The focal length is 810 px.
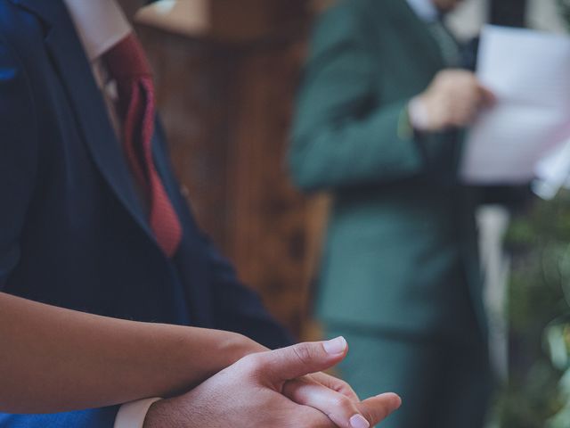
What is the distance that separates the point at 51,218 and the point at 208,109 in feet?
9.49

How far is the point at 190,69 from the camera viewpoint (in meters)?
3.46

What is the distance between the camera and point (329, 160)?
59.0 inches

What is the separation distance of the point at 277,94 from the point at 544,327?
2.11 metres

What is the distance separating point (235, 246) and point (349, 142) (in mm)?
2219

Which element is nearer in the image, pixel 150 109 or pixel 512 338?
pixel 150 109

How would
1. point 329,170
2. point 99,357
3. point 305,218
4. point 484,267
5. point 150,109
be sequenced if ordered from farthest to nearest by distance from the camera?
point 305,218
point 484,267
point 329,170
point 150,109
point 99,357

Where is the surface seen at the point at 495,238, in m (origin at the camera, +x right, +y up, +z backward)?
(0.71, -0.08, -2.74)

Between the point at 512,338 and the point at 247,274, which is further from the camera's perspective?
the point at 247,274

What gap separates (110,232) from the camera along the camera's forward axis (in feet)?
2.48

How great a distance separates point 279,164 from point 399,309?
2200 millimetres

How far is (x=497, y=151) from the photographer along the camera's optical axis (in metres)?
1.51

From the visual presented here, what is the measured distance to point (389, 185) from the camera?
1.54 meters

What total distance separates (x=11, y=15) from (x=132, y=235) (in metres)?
0.22

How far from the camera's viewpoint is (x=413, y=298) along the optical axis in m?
1.51

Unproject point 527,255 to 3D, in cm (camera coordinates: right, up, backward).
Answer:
(60, -10, -201)

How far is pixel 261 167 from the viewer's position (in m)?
3.66

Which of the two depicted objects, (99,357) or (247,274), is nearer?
(99,357)

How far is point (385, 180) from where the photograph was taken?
1518 millimetres

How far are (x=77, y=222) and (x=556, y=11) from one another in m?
1.24

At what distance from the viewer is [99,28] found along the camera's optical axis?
0.82m

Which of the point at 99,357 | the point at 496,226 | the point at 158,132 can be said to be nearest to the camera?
the point at 99,357

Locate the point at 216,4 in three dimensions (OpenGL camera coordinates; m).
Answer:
(-0.29, 0.87, -3.39)
